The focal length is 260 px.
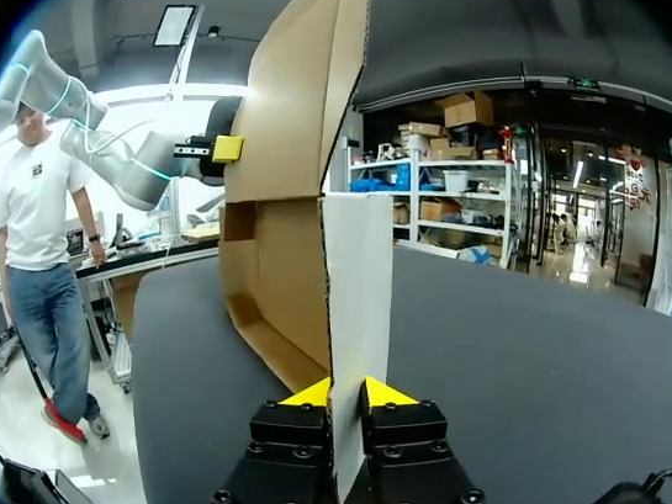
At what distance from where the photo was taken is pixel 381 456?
0.056 meters

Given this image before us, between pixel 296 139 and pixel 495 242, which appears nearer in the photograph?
pixel 296 139

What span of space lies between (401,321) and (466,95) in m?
2.822

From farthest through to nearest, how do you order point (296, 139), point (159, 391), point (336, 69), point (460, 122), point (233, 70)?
point (233, 70)
point (460, 122)
point (159, 391)
point (296, 139)
point (336, 69)

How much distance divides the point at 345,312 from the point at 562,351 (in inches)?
10.87

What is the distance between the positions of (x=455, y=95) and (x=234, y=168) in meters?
2.886

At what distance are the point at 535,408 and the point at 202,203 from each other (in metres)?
3.271

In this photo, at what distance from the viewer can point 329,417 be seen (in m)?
0.077

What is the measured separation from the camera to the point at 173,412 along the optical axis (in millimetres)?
140

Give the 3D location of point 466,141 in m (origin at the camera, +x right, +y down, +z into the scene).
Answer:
(1.348, -1.204, 2.311)

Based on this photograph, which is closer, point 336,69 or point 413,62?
point 336,69

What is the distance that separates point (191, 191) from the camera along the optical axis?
2703 millimetres

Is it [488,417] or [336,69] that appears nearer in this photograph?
[336,69]

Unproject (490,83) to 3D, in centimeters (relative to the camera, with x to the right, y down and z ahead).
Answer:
(178.0, -208.5, 220.4)

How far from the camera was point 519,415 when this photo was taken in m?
0.123

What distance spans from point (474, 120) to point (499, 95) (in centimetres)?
98.7

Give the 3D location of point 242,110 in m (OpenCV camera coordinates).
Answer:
(-0.097, -0.149, 0.229)

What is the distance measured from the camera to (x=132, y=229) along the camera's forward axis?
2098mm

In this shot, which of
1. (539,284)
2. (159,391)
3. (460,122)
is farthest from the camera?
(460,122)

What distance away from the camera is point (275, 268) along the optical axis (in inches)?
9.66

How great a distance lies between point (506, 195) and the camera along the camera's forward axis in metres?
2.126

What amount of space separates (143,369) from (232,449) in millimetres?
144

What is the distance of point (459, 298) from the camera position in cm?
36.4
